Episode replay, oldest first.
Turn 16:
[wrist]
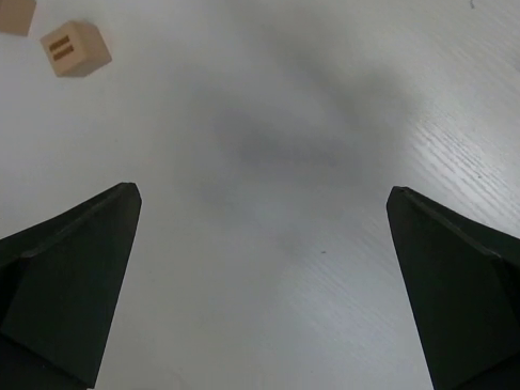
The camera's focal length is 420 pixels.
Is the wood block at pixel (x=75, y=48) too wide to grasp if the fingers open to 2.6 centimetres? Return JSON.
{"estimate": true}

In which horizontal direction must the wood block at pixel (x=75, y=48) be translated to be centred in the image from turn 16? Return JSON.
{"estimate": "right"}

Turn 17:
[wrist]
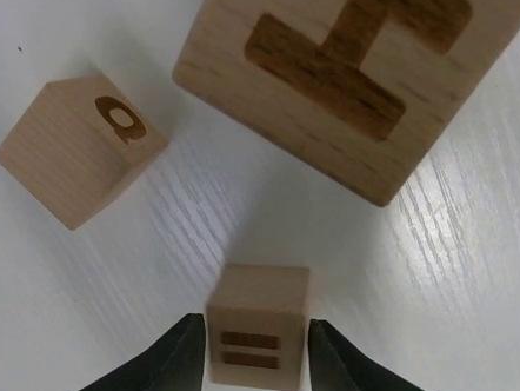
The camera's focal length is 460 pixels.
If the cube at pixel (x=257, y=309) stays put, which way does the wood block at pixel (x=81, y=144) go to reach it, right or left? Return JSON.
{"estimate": "right"}

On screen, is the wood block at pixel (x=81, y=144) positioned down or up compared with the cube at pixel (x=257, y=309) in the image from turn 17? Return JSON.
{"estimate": "up"}

